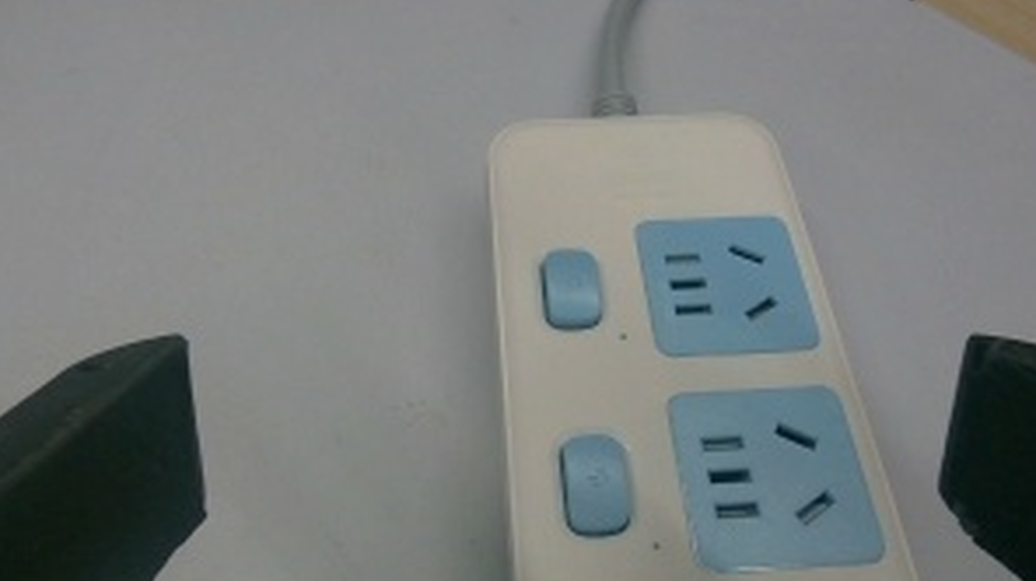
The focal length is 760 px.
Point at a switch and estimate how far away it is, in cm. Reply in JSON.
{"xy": [593, 481], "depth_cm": 13.8}
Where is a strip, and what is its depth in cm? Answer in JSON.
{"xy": [694, 421], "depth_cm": 14.4}
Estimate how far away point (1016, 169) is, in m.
0.215
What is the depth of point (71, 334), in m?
0.187
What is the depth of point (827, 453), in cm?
14.1
